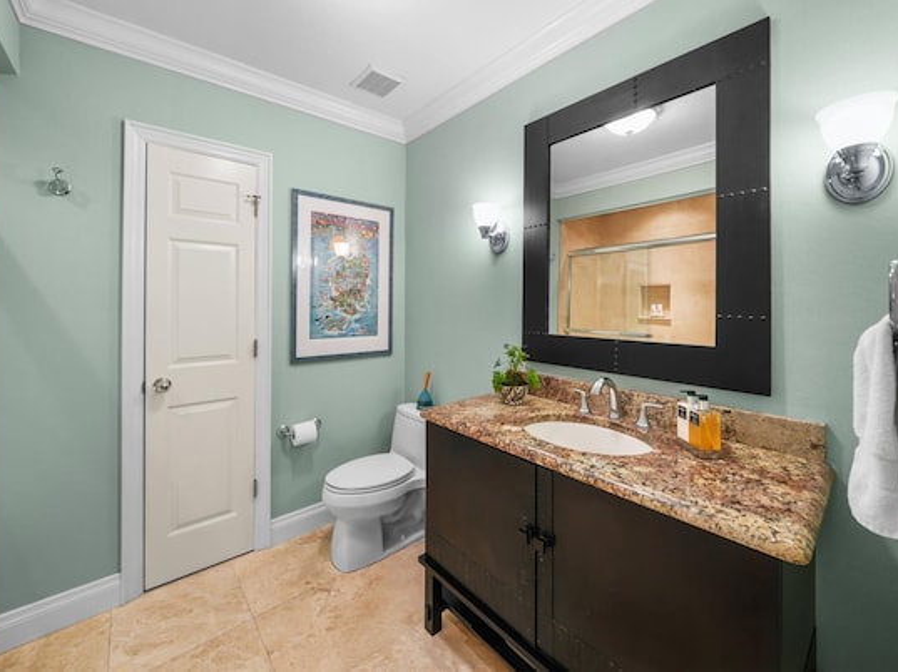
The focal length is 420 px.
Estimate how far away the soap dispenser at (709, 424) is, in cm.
124.7
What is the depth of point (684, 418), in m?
1.32
